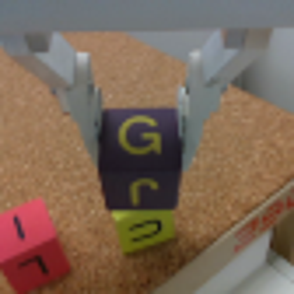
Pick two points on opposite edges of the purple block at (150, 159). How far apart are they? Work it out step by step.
Physical size ≈ 4.0 cm
Edges: (99, 159), (180, 159)
Size in the image = 180 − 99 = 81 px
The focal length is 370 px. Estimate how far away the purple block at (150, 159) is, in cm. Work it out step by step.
Distance = focal length × physical size ÷ size in the image = 370 × 4.0 ÷ 81 = 18.3 cm
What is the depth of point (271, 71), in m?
0.726
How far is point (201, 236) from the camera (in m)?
0.236
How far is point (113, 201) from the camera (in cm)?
21.6
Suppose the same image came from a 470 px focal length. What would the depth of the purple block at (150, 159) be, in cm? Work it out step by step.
Distance = focal length × physical size ÷ size in the image = 470 × 4.0 ÷ 81 = 23.2 cm
